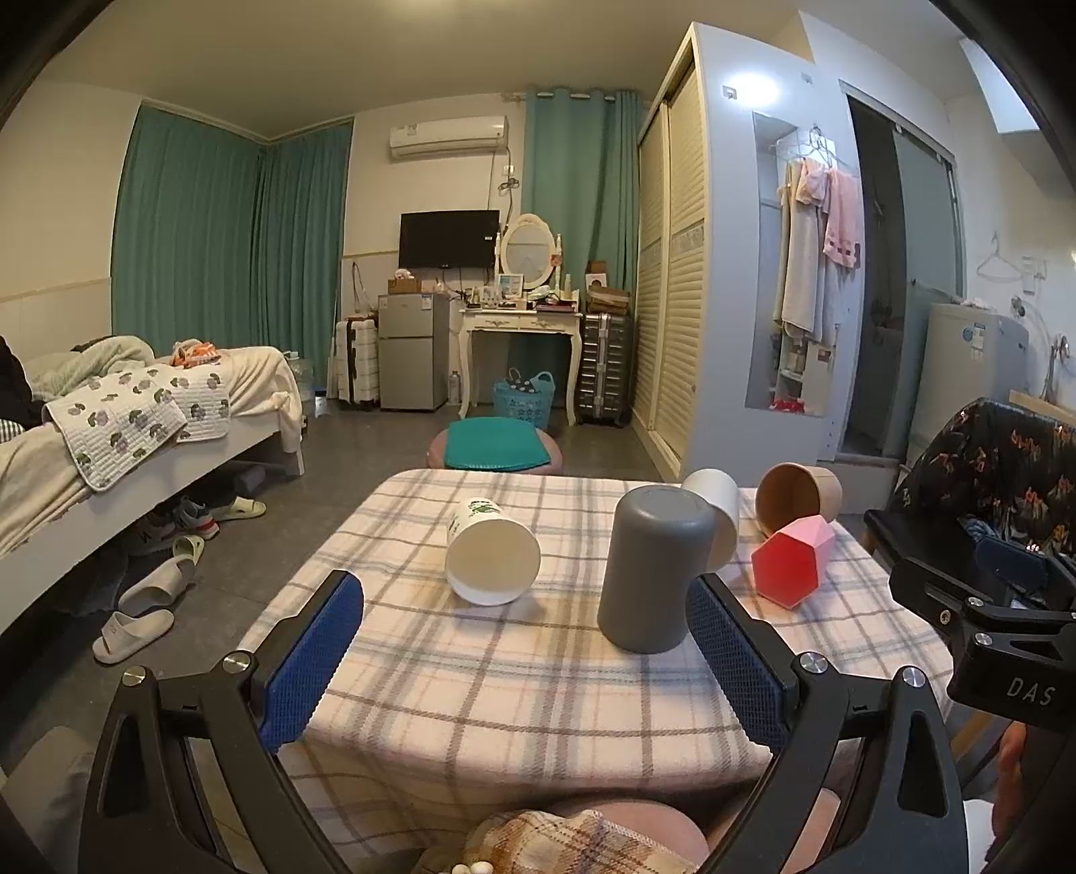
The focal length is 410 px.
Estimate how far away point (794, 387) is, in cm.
134.5
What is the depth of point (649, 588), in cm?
23.8
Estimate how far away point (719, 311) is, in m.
1.254
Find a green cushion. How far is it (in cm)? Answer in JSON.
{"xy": [479, 444], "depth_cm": 77.3}
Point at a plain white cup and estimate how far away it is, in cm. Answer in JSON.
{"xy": [491, 557], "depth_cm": 29.3}
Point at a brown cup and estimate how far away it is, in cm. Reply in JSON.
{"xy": [790, 493], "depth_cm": 40.8}
